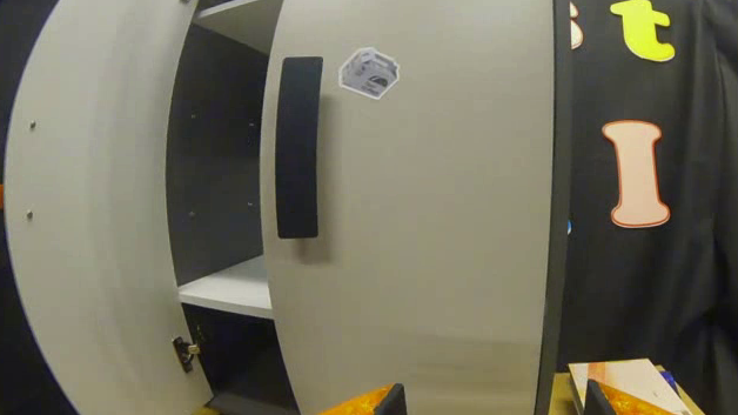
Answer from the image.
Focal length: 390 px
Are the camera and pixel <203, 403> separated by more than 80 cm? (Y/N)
N
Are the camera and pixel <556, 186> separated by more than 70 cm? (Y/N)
N
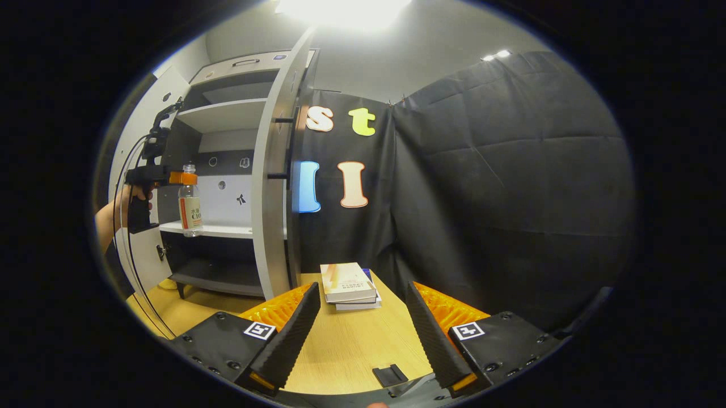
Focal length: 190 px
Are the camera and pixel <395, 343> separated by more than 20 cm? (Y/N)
Y
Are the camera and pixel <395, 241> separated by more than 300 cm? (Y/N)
N
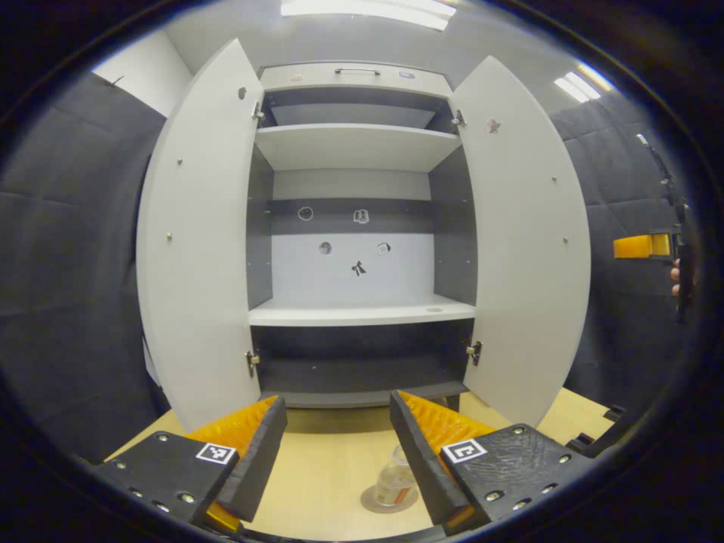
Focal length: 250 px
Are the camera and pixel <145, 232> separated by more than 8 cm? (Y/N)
Y
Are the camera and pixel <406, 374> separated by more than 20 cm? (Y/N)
Y
